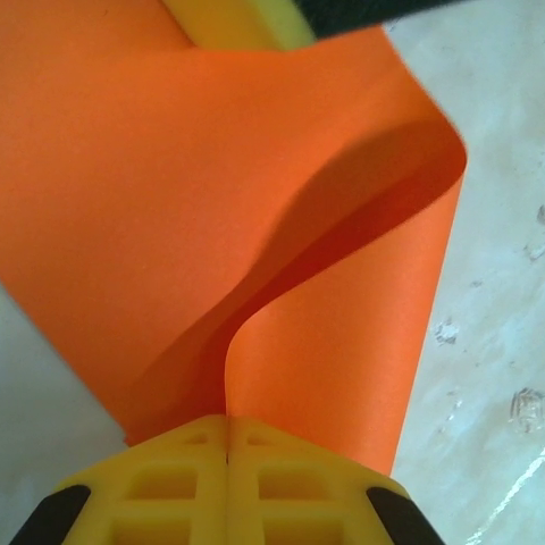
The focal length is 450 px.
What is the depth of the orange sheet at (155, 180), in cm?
8.8
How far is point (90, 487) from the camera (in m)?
0.06
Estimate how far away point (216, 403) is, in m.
0.10
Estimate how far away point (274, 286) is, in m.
0.10
